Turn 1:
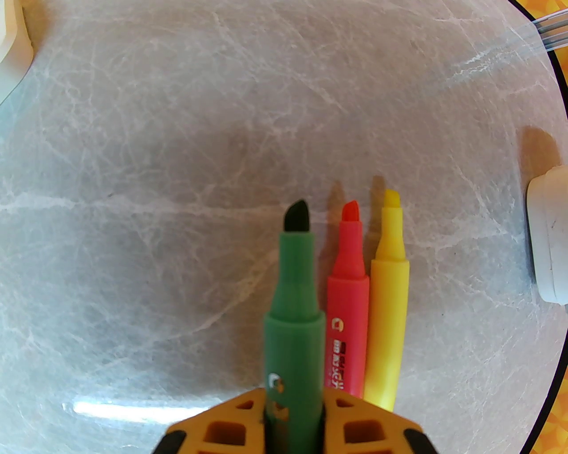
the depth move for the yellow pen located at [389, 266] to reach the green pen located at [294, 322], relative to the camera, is closer
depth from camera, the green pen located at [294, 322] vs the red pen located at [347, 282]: closer
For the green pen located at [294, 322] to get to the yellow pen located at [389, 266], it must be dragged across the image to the right.
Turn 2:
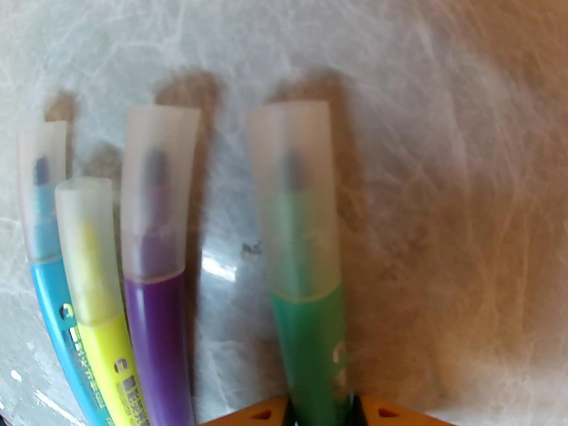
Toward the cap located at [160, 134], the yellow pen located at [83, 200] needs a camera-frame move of 0.9 in right, 0.5 in up and 0.2 in back.
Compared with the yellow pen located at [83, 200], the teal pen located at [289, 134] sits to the right in the photo.
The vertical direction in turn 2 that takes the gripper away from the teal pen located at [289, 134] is down.
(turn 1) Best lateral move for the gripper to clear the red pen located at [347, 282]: left.
